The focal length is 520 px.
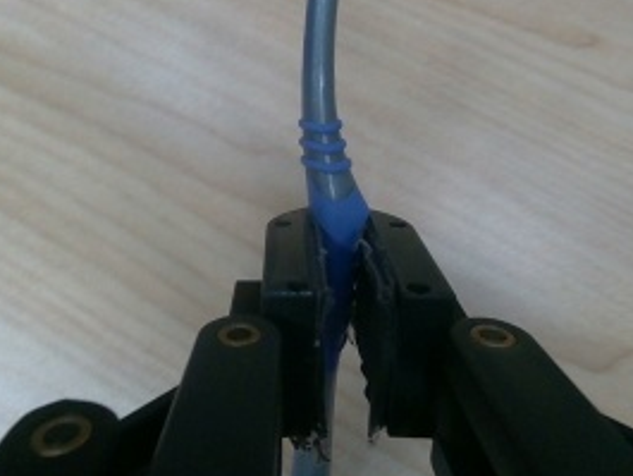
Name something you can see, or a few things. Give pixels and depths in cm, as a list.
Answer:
- toothbrush (323, 125): 9.3 cm

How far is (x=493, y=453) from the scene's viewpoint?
60 mm

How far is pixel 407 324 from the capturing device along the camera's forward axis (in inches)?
3.06

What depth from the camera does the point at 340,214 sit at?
9.7cm

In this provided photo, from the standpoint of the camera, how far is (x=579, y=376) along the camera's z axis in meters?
0.166

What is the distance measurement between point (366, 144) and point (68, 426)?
131 millimetres

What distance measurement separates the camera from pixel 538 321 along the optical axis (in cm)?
16.7

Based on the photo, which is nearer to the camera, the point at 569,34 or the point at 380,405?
the point at 380,405

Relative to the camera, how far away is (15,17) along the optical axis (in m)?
0.161

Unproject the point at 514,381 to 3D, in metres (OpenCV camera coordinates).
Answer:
(0.024, 0.017, 0.064)

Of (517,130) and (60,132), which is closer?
(60,132)

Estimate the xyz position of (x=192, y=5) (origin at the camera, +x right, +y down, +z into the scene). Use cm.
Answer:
(-4.2, -7.8, 17.1)

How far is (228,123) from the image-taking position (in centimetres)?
16.5

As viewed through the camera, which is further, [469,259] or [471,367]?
[469,259]

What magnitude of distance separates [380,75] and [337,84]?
0.015 meters

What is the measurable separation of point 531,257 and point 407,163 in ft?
0.163

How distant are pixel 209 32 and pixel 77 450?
14.7 centimetres

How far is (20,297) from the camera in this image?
146 mm
